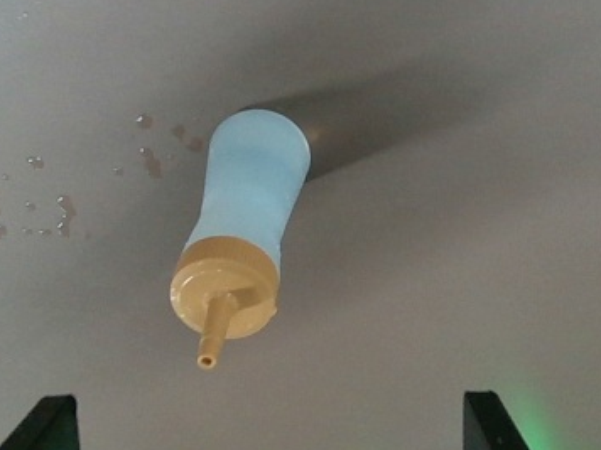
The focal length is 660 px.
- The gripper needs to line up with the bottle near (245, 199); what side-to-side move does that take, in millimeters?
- left: 28 millimeters
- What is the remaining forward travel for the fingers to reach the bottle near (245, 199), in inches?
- ~8.6 inches
